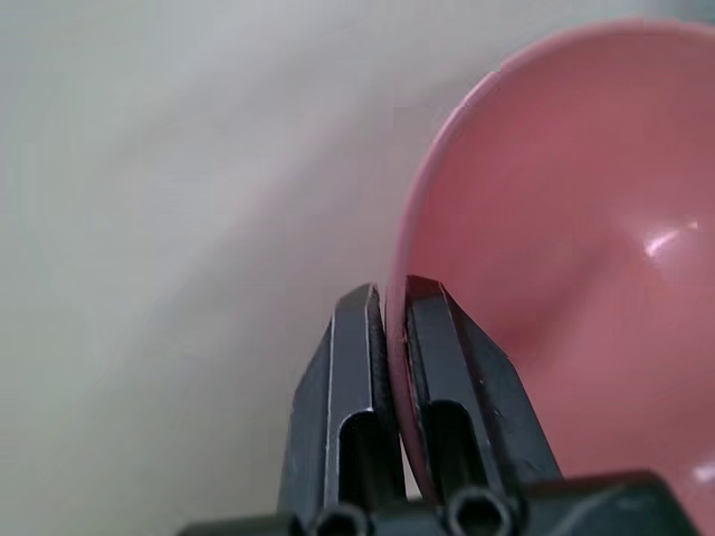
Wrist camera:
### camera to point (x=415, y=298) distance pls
0.079 m.

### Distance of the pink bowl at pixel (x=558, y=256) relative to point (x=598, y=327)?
0.026 m.

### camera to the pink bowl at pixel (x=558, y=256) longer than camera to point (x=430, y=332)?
Yes.

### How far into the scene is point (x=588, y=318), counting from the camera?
0.127 m.

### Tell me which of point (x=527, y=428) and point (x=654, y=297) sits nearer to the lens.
Point (x=527, y=428).

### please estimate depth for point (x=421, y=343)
0.071 m.

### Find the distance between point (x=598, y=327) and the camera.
0.128 m.

